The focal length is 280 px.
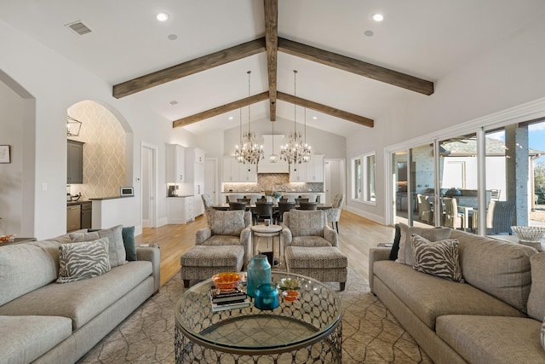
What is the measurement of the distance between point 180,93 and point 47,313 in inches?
229

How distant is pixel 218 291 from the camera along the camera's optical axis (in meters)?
2.13

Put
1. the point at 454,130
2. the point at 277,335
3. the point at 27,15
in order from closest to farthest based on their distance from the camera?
the point at 277,335
the point at 27,15
the point at 454,130

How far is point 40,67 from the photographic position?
381 centimetres

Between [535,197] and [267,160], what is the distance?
322 inches

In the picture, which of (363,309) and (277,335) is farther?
(363,309)

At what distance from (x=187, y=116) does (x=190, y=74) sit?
319cm

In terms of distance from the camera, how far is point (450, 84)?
15.6 ft

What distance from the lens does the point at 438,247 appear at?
2422 millimetres

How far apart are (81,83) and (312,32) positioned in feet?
13.0

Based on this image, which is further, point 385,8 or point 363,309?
point 385,8

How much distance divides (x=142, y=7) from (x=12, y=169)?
2.97 meters

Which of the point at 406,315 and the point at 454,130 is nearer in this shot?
the point at 406,315

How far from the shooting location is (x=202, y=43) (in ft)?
16.1

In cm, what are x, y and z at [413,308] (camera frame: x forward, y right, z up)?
(208, 105, -94)

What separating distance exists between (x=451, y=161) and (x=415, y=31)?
2.41 metres

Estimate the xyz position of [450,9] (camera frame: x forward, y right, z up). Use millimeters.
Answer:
(3416, 2186, 2108)

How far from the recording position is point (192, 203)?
28.7 feet

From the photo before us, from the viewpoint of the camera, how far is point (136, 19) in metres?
3.78

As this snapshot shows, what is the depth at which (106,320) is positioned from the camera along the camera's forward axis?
213 centimetres

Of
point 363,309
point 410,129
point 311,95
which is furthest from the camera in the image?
point 311,95

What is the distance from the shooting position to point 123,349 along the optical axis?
6.83 feet

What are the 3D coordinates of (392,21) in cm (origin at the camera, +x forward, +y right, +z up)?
(388, 167, 223)
